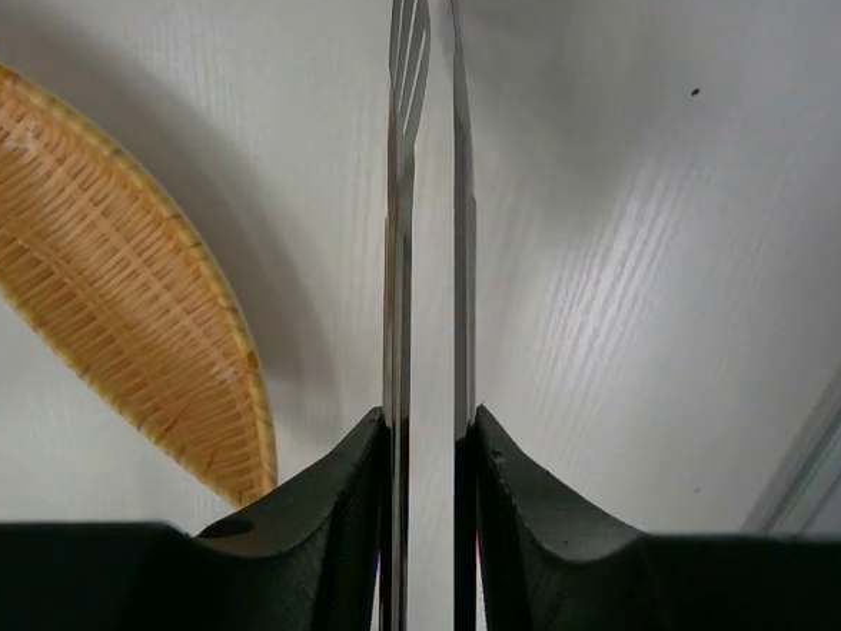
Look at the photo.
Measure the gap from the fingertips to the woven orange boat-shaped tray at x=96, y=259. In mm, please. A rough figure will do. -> 195
